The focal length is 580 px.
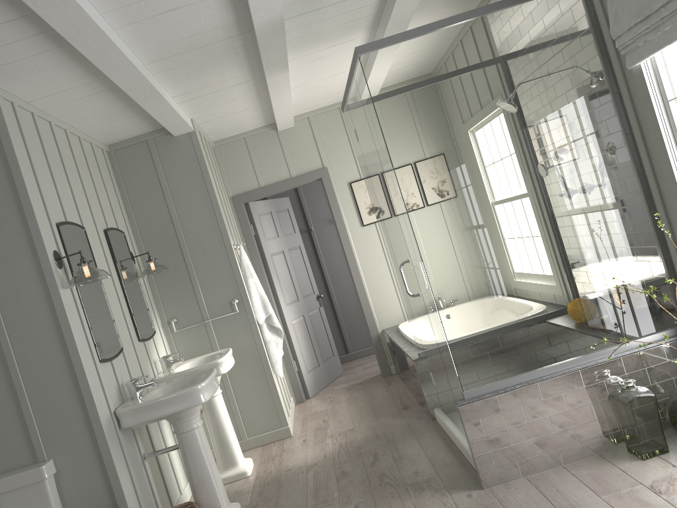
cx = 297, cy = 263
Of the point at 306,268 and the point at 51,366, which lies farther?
the point at 306,268

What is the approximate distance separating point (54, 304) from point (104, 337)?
467 mm

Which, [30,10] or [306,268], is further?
[306,268]

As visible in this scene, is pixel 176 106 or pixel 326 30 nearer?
pixel 326 30

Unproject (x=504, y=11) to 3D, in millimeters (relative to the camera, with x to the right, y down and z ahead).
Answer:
(1063, -1289, 2995)

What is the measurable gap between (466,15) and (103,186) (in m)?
2.87

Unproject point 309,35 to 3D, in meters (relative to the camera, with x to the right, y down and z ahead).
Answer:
(0.08, -1.49, 3.82)

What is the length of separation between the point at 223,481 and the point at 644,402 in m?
2.80

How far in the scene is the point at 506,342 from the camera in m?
3.02

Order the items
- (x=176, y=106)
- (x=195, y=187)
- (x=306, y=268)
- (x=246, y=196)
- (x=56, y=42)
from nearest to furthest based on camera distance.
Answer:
1. (x=56, y=42)
2. (x=176, y=106)
3. (x=195, y=187)
4. (x=246, y=196)
5. (x=306, y=268)

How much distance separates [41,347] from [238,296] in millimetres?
1969

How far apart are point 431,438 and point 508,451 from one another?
951 mm

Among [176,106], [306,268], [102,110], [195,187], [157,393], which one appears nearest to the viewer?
[157,393]

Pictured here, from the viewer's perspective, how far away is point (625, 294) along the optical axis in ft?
9.87

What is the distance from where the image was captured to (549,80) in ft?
9.83

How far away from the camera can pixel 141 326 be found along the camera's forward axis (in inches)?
168

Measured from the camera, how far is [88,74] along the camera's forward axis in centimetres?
336

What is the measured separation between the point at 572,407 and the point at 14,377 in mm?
2935

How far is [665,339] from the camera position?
279 cm

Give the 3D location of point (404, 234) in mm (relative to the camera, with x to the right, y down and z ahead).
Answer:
(601, -161, 3273)

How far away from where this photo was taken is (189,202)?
4.89 m

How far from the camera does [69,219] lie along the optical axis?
11.7ft

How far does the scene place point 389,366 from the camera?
19.3 feet
